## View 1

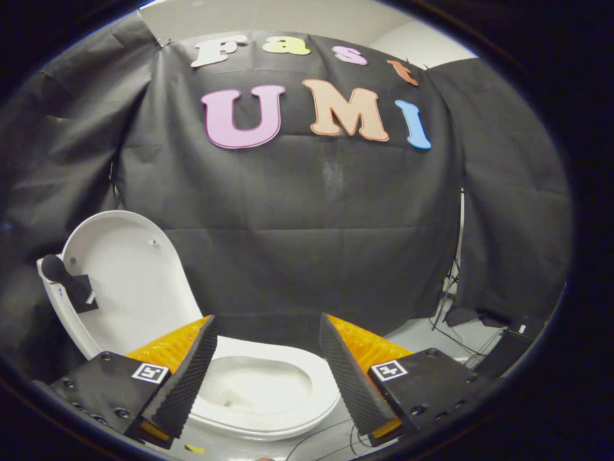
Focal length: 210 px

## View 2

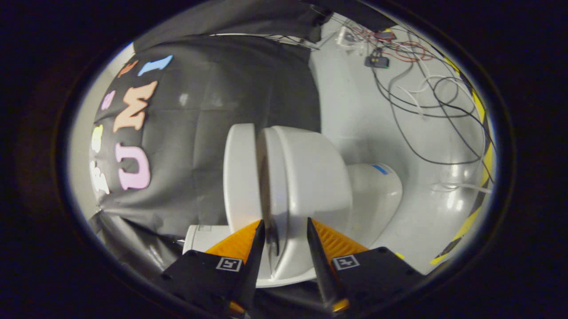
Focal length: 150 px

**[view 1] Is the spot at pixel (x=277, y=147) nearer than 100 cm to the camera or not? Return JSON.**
{"answer": true}

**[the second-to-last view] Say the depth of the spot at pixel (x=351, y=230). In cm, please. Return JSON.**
{"answer_cm": 71.8}

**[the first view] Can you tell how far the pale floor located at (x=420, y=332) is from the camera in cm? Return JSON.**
{"answer_cm": 89.6}

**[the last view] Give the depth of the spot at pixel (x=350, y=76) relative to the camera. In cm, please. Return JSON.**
{"answer_cm": 50.7}

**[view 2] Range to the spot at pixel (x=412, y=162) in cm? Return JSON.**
{"answer_cm": 29.6}

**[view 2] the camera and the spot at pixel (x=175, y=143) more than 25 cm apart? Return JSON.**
{"answer": true}

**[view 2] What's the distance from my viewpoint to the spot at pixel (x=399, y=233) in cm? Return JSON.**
{"answer_cm": 29.2}

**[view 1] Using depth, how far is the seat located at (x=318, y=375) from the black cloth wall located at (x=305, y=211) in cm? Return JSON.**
{"answer_cm": 53.4}

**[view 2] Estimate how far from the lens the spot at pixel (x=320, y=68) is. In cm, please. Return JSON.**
{"answer_cm": 76.2}

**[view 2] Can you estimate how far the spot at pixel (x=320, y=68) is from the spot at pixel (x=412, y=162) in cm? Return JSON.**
{"answer_cm": 88.8}

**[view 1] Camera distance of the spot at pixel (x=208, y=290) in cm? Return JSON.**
{"answer_cm": 65.1}

